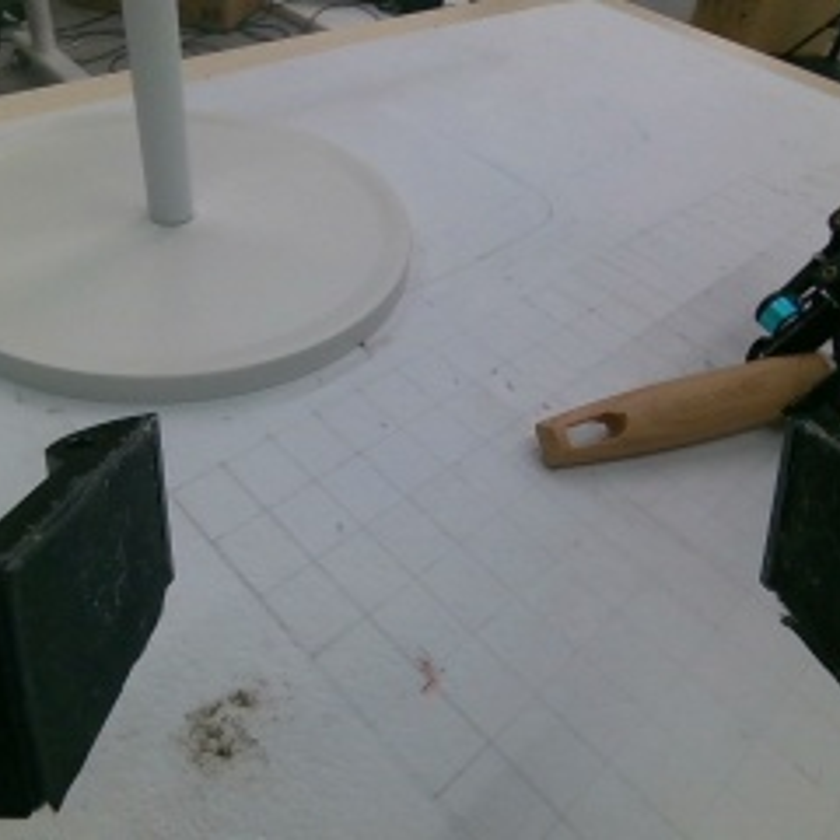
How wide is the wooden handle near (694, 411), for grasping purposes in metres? 0.024 m
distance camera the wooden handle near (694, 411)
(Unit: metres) 0.273 m
